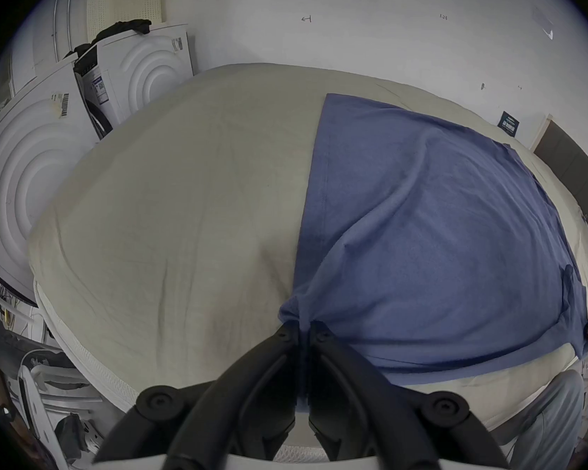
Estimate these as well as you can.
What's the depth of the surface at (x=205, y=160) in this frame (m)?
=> 0.236 metres.
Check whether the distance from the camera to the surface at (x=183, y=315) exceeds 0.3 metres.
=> No.
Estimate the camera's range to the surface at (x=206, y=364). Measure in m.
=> 0.110 metres.
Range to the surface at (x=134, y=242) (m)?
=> 0.167 metres.
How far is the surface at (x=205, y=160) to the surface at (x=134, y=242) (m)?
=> 0.135 metres.
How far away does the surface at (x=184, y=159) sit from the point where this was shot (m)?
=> 0.241 metres.
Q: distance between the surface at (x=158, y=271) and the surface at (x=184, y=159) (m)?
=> 0.167 metres.
